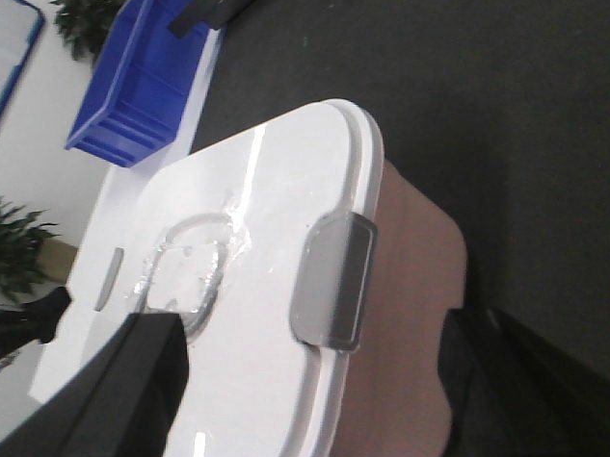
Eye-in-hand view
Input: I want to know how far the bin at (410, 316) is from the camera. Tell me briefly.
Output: I'd say 27.2 cm.
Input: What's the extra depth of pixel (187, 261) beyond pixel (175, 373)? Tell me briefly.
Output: 24.5 cm.
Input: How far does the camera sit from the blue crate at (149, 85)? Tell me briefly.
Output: Looks like 98.6 cm.
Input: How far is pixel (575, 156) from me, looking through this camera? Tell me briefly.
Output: 29.8 cm.
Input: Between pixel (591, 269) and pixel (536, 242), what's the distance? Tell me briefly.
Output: Around 3.6 cm.
